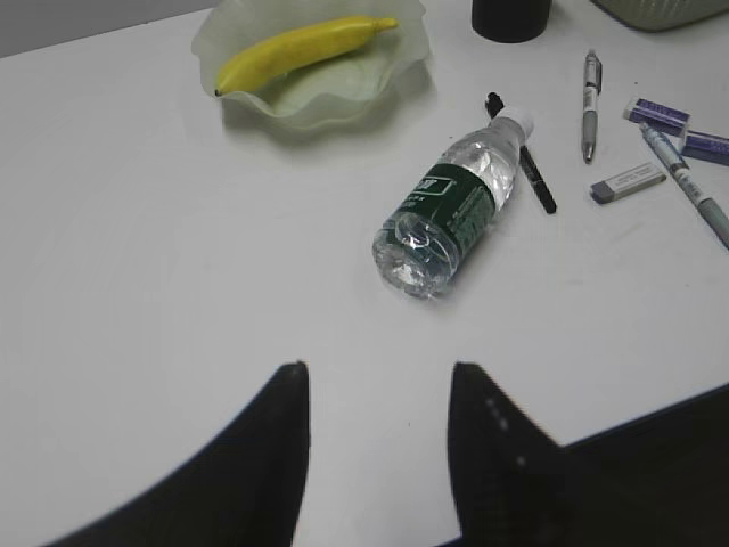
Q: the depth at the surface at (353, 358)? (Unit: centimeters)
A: roughly 37.5 centimeters
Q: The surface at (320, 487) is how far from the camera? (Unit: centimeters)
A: roughly 32.9 centimeters
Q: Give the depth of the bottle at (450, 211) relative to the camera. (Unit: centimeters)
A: roughly 36.2 centimeters
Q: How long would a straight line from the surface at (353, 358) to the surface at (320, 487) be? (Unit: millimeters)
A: roughly 82 millimeters
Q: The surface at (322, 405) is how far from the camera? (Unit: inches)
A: roughly 14.1 inches
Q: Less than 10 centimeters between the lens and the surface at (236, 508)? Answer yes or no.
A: yes
